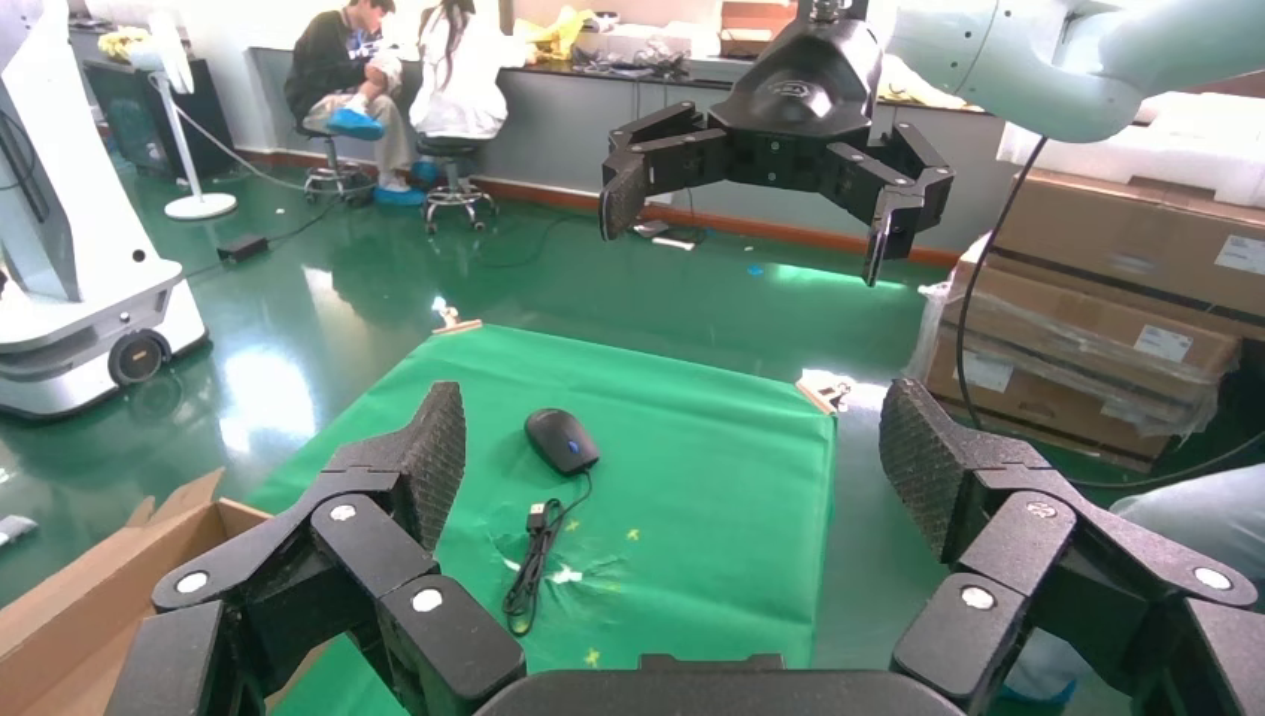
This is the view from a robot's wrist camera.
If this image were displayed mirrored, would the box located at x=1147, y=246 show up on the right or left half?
left
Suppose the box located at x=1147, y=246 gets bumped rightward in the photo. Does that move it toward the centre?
no
